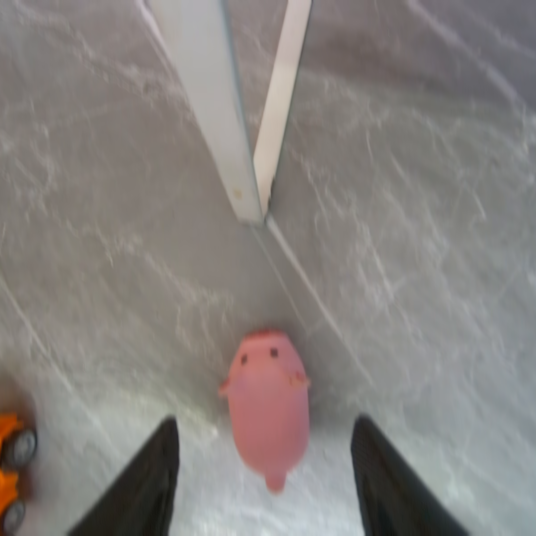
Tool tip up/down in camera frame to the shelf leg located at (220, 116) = up
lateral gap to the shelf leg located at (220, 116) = left: 0.01 meters
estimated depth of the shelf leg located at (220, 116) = 0.06 meters
